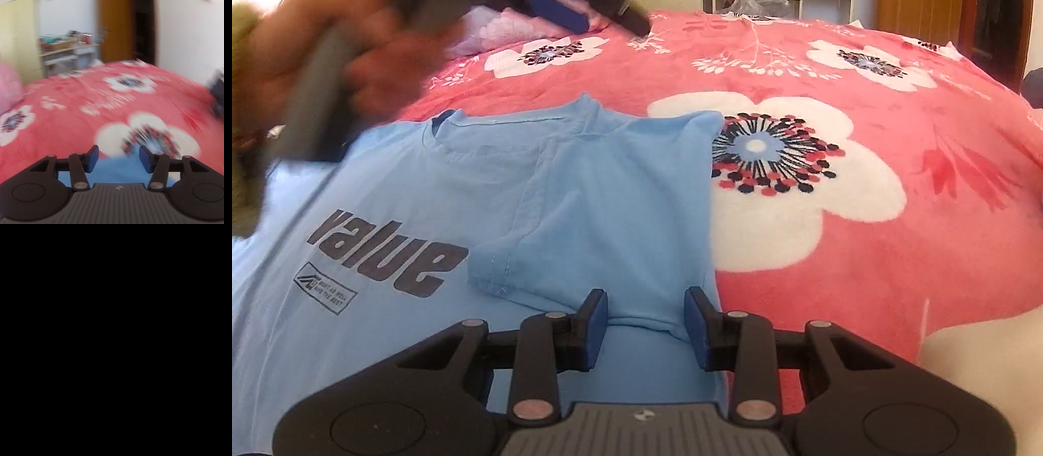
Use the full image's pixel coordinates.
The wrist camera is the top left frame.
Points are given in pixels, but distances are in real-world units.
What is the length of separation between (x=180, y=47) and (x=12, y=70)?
1690 millimetres

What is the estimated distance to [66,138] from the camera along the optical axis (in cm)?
30.6

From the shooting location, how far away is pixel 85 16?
1829mm

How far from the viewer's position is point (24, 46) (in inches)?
47.78

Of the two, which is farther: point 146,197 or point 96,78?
point 96,78

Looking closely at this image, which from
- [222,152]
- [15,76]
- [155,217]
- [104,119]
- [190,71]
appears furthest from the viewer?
[190,71]

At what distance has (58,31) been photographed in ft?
5.68

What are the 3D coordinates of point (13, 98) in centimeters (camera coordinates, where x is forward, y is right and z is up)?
(47.4, -46.4, 6.8)

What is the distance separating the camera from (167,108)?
1.293 feet

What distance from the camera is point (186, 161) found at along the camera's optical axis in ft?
0.26

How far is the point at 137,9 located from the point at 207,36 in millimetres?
1790

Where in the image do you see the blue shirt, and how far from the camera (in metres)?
(118, 170), 0.209 metres

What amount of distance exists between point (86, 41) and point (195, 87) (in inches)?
64.68

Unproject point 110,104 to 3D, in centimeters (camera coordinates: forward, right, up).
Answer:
(43.1, -0.4, 2.6)

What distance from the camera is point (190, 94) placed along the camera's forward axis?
0.47 metres

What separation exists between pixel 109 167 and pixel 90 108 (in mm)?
235

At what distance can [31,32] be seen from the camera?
1197 mm

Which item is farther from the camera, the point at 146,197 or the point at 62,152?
the point at 62,152
